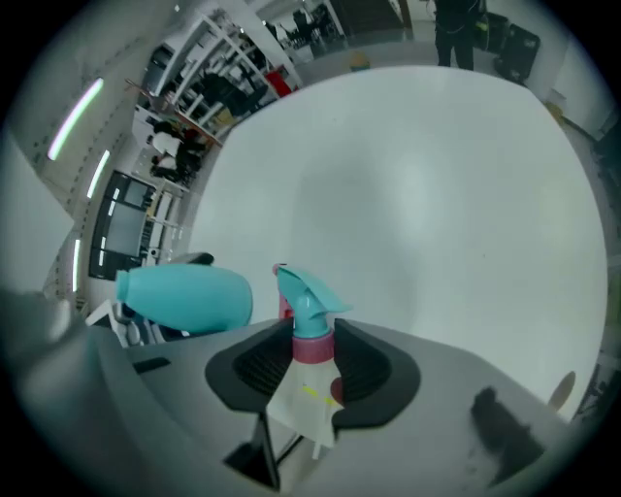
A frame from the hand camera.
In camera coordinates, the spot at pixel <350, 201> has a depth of 6.6 inches.
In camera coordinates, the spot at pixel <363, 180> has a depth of 6.5 inches.
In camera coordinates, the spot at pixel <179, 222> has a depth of 121.5 inches.
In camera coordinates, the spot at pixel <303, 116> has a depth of 9.3 inches.
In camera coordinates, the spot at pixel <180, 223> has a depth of 116.1 inches.
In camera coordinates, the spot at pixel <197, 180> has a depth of 116.3 inches.
